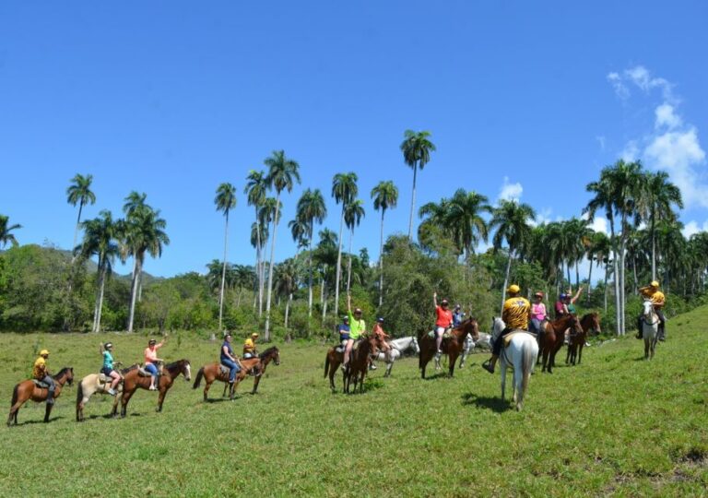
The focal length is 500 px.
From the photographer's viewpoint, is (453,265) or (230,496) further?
(453,265)

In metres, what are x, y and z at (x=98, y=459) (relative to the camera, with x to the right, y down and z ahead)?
(-5.95, 4.90, 11.59)

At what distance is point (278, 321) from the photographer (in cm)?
6838

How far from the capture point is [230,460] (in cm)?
1028

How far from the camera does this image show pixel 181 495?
28.0ft

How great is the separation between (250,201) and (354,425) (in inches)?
2550

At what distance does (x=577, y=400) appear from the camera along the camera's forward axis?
11508mm

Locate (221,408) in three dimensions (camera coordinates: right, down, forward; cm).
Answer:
(-472, 568, 1780)

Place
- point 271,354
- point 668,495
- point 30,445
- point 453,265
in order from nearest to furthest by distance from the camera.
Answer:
point 668,495 < point 30,445 < point 271,354 < point 453,265

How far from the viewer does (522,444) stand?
9125 millimetres

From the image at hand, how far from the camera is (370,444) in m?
10.3

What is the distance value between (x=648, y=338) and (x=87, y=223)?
73.6 meters

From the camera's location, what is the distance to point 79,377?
33.3 meters

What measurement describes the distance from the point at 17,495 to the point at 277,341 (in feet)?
173

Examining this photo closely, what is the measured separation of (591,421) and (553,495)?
306 centimetres

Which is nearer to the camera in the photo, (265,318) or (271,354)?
(271,354)

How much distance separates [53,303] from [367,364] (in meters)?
69.6

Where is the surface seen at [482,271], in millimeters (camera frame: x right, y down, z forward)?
(13556, 2381, 52531)

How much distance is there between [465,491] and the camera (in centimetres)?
767

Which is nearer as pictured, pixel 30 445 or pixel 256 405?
pixel 30 445

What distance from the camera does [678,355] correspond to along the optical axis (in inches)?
617

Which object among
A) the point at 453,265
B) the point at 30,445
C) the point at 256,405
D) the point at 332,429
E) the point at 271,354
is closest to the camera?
the point at 332,429

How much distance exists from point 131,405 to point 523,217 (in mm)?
52216
